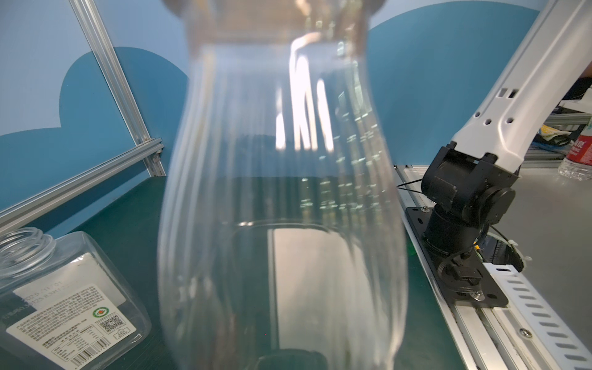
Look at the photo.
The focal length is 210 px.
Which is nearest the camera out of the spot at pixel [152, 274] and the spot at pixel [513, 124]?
The spot at pixel [513, 124] sits closer.

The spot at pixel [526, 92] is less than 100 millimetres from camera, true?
No

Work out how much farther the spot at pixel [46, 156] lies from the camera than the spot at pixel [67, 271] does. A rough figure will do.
248 millimetres behind.

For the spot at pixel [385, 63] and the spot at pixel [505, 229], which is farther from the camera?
That would be the spot at pixel [385, 63].

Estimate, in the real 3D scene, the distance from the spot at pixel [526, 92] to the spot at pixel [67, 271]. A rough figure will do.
About 451 millimetres apart.

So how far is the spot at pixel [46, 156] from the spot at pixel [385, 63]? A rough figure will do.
The distance is about 724 millimetres.

